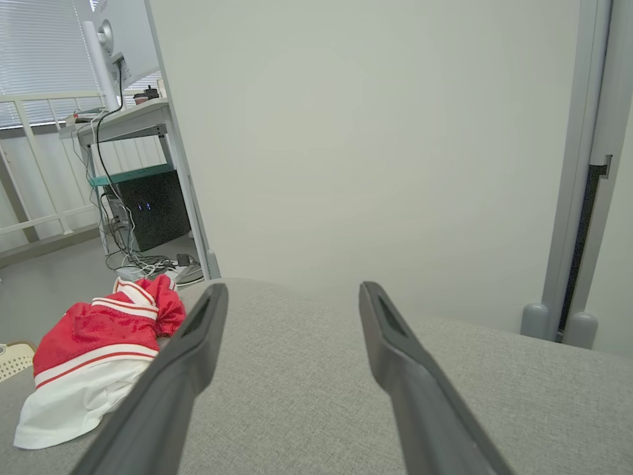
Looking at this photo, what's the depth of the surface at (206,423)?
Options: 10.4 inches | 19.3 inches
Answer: 10.4 inches
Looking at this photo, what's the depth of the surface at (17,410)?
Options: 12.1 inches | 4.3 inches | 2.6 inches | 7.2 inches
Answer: 12.1 inches
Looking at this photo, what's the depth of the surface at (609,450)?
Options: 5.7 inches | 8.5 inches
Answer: 8.5 inches
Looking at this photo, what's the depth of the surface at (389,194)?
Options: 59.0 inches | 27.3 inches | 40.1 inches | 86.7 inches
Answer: 27.3 inches
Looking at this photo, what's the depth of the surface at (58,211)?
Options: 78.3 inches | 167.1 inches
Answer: 78.3 inches
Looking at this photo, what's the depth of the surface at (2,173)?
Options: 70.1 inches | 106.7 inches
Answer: 70.1 inches
